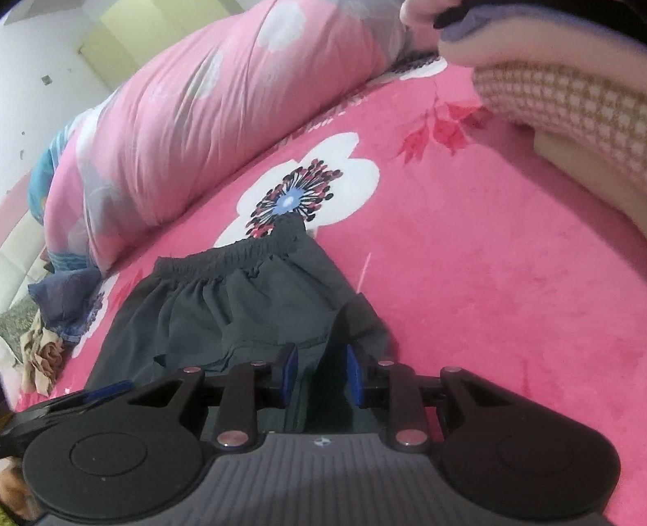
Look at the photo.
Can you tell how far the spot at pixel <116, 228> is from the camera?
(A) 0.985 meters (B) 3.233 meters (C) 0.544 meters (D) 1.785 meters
C
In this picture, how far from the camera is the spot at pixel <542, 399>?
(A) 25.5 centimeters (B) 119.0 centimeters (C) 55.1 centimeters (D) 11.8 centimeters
D
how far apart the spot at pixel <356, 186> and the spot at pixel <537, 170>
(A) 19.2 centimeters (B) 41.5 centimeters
A
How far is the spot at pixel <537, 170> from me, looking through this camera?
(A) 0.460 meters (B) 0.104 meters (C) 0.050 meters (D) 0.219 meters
D
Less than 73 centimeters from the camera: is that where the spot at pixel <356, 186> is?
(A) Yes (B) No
A
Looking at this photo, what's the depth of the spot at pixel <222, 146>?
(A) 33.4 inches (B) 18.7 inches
B
